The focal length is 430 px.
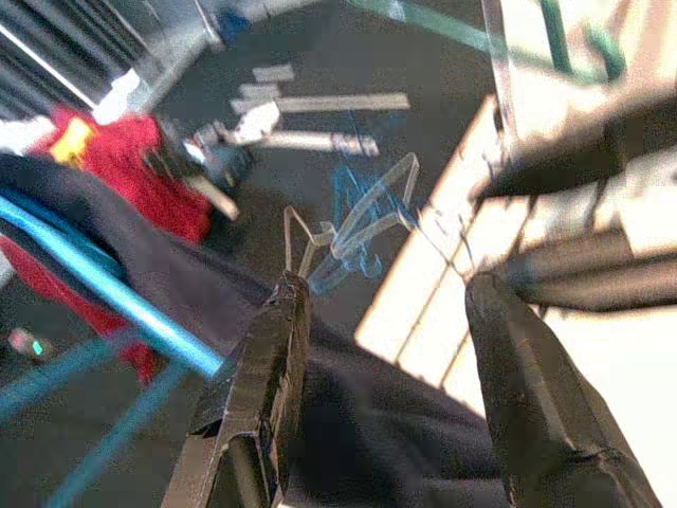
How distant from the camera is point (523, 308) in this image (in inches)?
3.25

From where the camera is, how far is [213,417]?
66mm

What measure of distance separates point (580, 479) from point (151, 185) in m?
1.229

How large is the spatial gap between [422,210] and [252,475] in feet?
3.425

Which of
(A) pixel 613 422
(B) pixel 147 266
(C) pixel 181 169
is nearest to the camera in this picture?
(A) pixel 613 422

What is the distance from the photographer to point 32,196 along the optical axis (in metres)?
0.160

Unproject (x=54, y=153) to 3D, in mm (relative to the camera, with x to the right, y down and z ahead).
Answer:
(-832, -290, 1233)

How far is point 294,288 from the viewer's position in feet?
0.317

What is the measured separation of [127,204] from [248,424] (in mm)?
125

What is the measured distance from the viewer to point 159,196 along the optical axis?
1154 millimetres

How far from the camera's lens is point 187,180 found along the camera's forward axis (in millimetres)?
1124

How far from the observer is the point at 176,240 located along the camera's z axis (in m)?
0.173

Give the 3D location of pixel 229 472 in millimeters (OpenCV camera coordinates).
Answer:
(-16, 31, 61)

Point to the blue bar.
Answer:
(107, 288)

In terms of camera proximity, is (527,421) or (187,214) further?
(187,214)

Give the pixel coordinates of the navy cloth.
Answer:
(381, 424)

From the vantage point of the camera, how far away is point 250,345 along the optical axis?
3.04 inches

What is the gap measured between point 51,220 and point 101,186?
0.022 metres

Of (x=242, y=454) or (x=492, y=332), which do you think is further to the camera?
(x=492, y=332)
